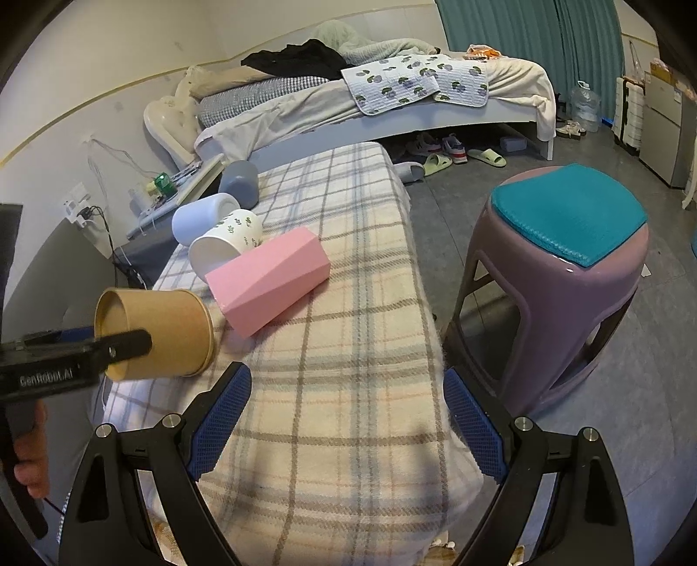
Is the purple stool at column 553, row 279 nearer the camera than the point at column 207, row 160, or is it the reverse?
The purple stool at column 553, row 279.
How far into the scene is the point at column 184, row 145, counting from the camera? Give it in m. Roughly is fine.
1.13 m.
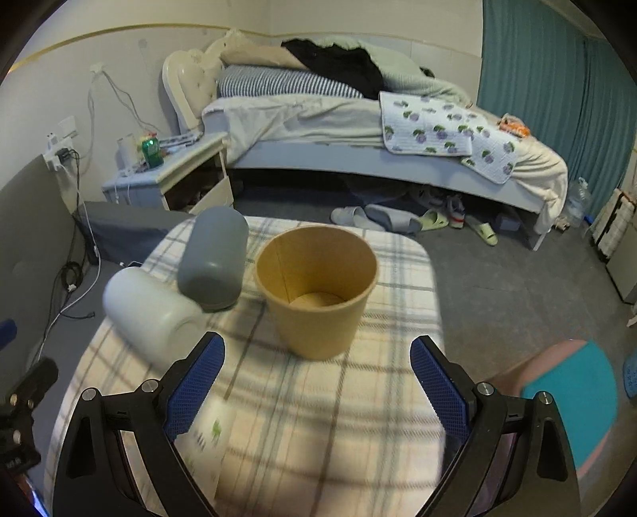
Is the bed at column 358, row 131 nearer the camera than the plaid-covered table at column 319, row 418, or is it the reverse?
The plaid-covered table.
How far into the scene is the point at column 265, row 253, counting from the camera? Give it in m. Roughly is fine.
0.18 m.
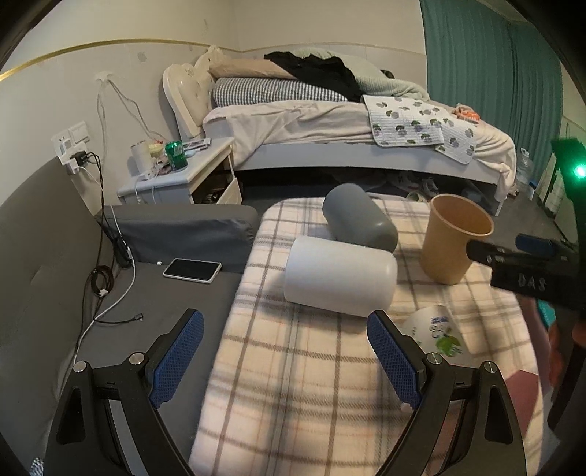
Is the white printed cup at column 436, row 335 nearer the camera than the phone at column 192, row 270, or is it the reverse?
The white printed cup.
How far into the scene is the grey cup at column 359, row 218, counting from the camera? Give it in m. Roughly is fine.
0.25 m.
